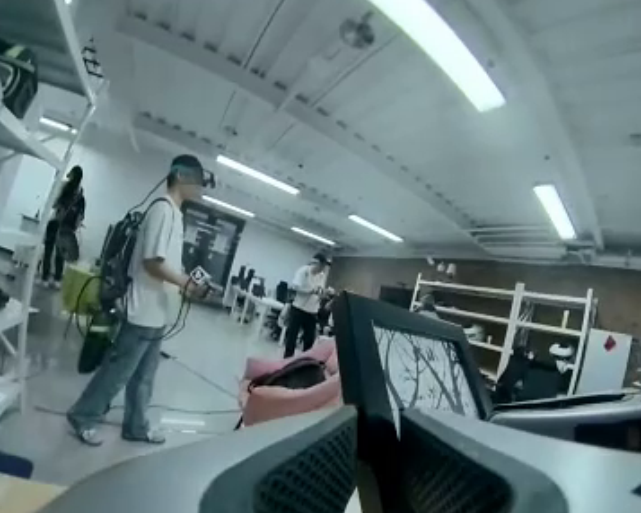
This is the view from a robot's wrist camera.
Question: Of the two, the point at (607, 221) and the point at (146, 363), which one is farther back?
Answer: The point at (607, 221).

Question: Of the two, the point at (532, 314) and the point at (525, 194), which one is farther back?
Answer: The point at (532, 314).

Question: Of the two, the point at (209, 235) and the point at (482, 47), which one is farther back?
Answer: The point at (209, 235).

Question: I'd like to know the distance between the point at (146, 363) and the point at (607, 221). Don't use digits.
Answer: Four hundred seventy centimetres.

Question: From the camera, how far is the point at (442, 244)? Don't use digits.
Answer: Four hundred sixty-six centimetres.

